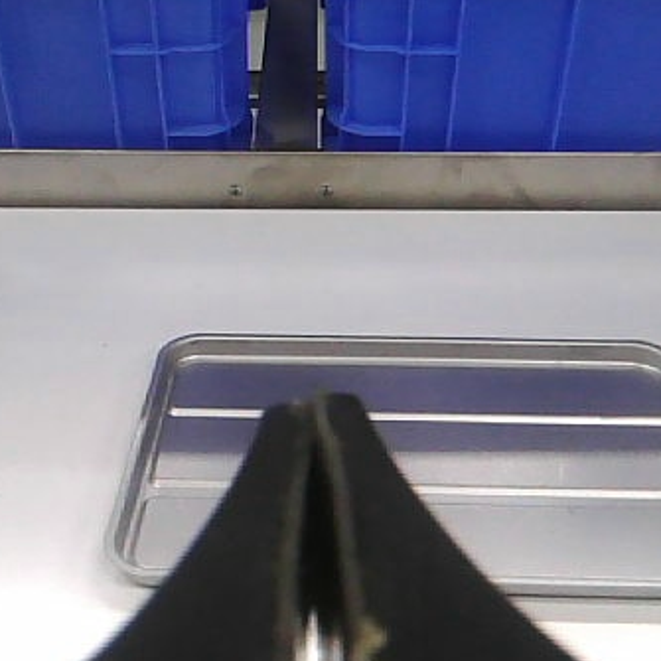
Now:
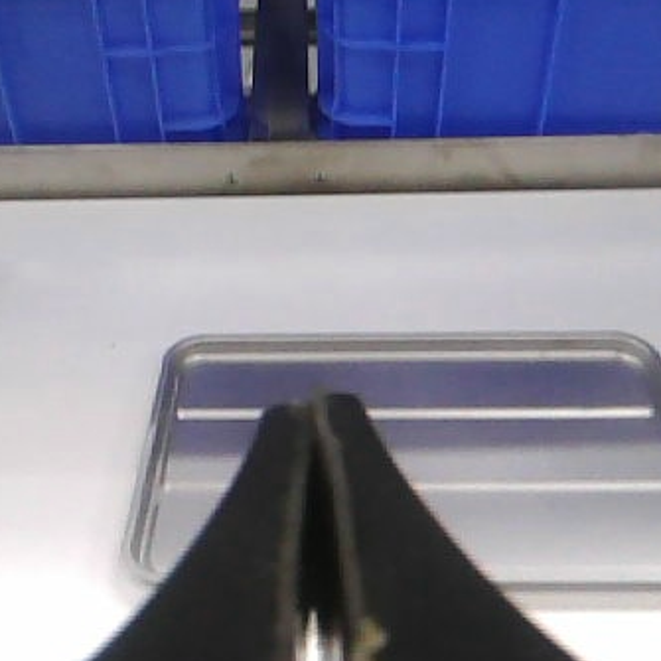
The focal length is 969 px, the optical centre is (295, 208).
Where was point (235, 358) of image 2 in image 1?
[234, 358]
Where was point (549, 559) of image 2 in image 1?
[568, 567]
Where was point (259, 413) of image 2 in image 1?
[258, 412]
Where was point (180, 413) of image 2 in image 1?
[173, 411]
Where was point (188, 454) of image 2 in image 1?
[180, 452]
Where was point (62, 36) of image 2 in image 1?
[66, 33]
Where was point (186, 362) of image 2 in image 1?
[181, 360]
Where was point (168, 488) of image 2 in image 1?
[158, 485]
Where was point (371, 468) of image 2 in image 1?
on the gripper
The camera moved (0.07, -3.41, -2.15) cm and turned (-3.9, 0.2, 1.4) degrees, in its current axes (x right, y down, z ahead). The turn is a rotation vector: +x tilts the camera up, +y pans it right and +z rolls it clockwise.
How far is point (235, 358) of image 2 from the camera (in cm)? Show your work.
Match in image 1: (234, 358)
Lens distortion: small
With the camera's turn undone = (234, 358) rotated by (3.9, -0.2, -1.4) degrees = (234, 293)
Parallax in y = 293 - 358 = -65 px
Pixels from centre = 293 - 208 = 85 px
Depth = (focal length · move down - pixels from centre · move ahead) / parallax = (969 · (-3.41) - 85 · (-2.15)) / (-65) = (-3304.29 - (-182.75)) / (-65) = -3121.54 / (-65) = 48.0 cm
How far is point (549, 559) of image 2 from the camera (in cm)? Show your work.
Match in image 1: (568, 567)
Lens distortion: small
With the camera's turn undone = (568, 567) rotated by (3.9, -0.2, -1.4) degrees = (566, 487)
Parallax in y = 487 - 559 = -72 px
Pixels from centre = 487 - 208 = 279 px
Depth = (focal length · move down - pixels from centre · move ahead) / parallax = (969 · (-3.41) - 279 · (-2.15)) / (-72) = (-3304.29 - (-599.85)) / (-72) = -2704.44 / (-72) = 37.6 cm
